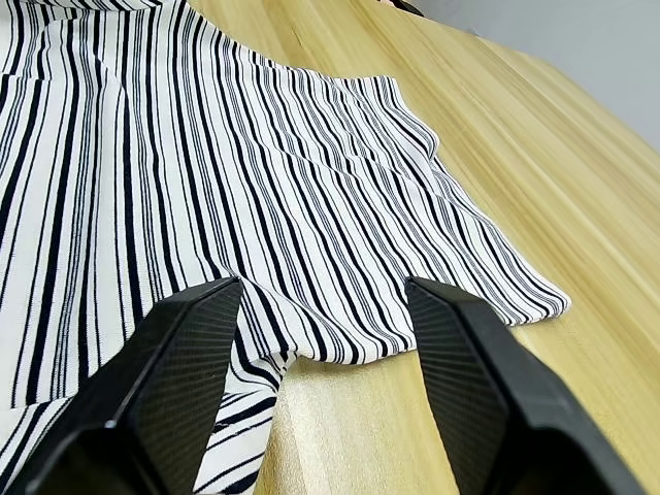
Depth of point column 312, row 233 from the viewer, in inches?

7.9 in.

Can you tell me which is farther away, point column 318, row 325 or point column 250, row 33?

Point column 250, row 33.

I'd like the distance from the camera to point column 288, row 50. Measure in inches.

14.1 in.

Range to point column 490, row 316, in inches?

2.7 in.

Tell me the distance from the viewpoint to point column 358, row 398. Measure in inches.

5.8 in.

